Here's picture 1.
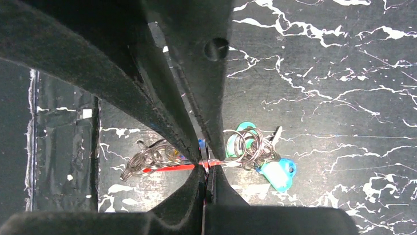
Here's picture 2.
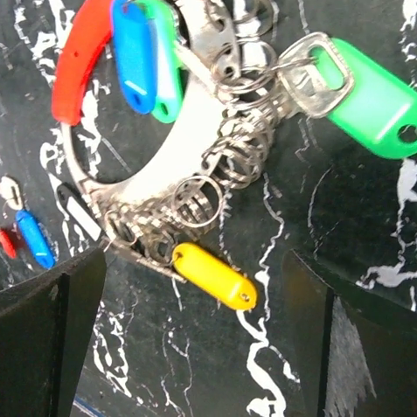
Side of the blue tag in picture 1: right.
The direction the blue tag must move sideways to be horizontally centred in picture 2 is right.
